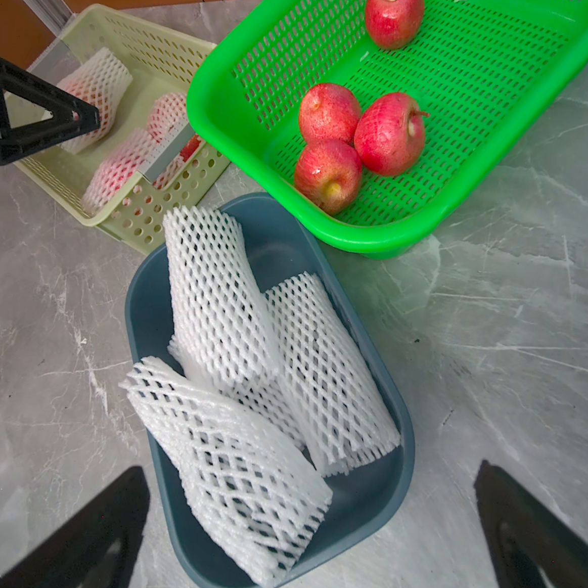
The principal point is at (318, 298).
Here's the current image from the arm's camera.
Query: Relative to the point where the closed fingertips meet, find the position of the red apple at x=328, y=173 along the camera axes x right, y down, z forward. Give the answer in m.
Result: [0.013, -0.143, 0.192]
